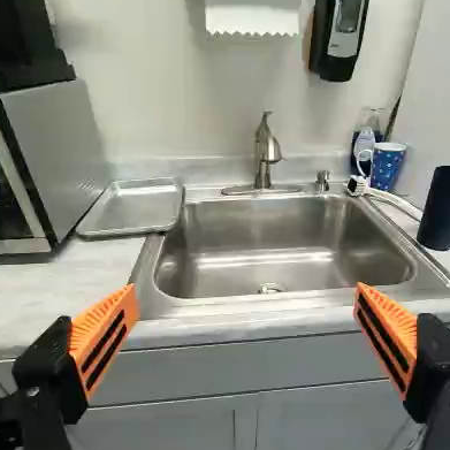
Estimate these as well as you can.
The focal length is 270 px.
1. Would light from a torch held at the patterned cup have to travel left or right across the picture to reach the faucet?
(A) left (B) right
A
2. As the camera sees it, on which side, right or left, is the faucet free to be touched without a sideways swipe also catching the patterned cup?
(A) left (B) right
A
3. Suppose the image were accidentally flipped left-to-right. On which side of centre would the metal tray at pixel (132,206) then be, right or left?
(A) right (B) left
A
